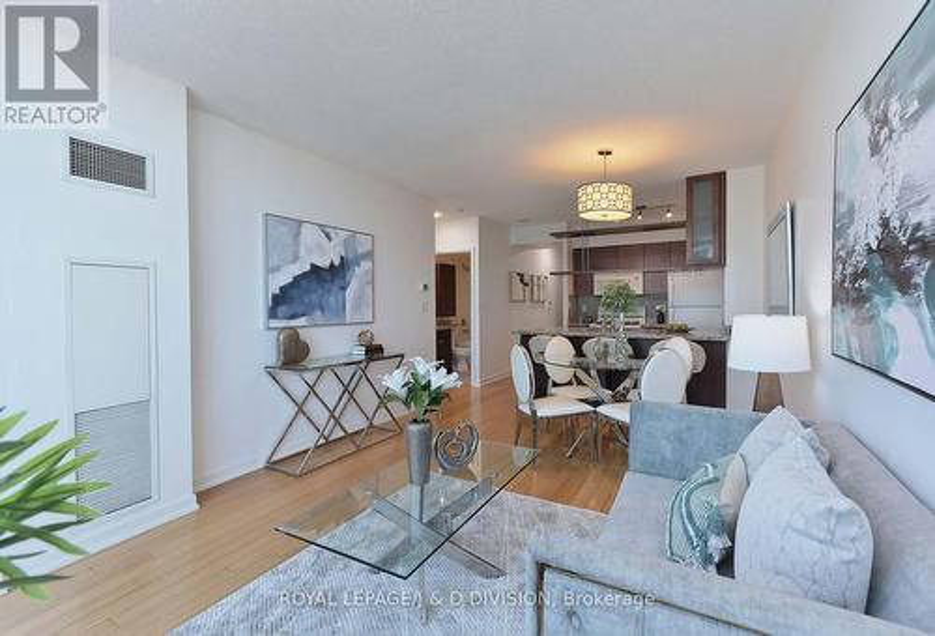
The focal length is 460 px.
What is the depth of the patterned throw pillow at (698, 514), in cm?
131.9
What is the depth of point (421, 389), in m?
1.99
